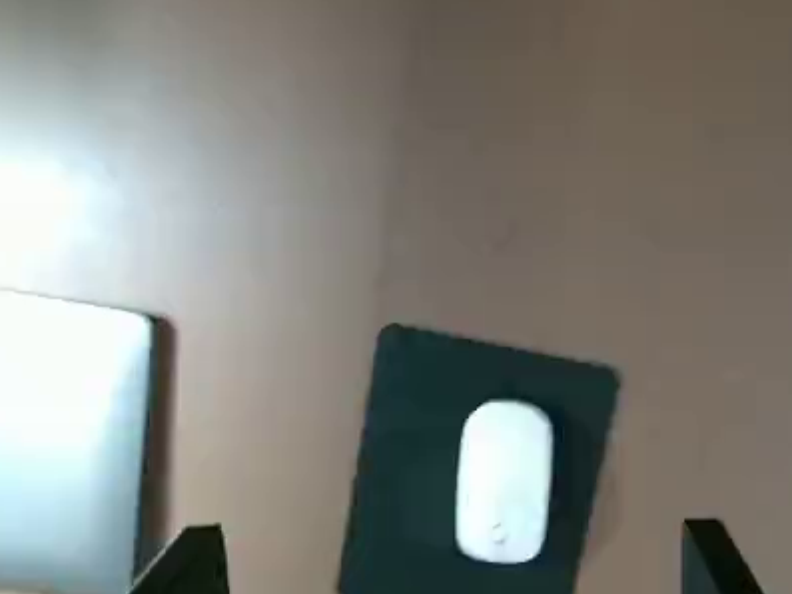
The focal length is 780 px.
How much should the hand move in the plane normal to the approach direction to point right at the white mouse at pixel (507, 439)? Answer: 1.0 cm to the right, then 9.9 cm down
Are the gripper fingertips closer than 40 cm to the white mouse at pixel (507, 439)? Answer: yes
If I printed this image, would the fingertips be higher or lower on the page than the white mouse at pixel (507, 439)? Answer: lower
